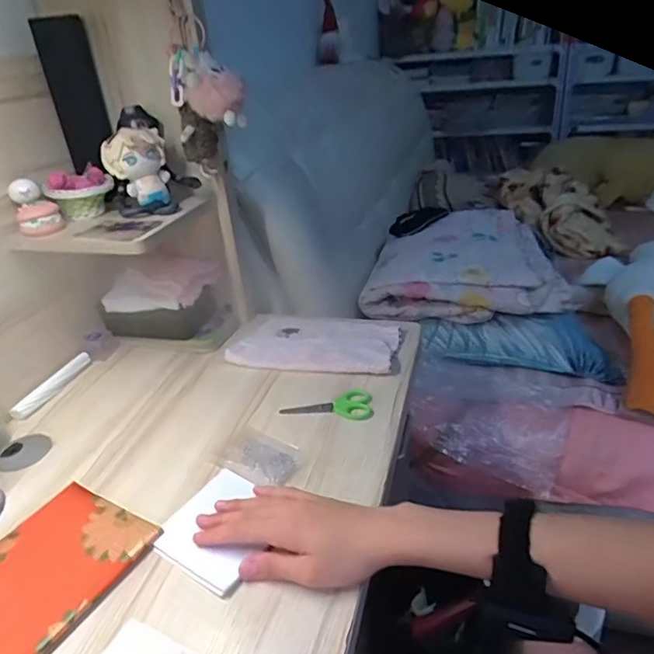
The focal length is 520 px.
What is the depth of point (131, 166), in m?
0.64
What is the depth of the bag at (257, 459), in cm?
55.1
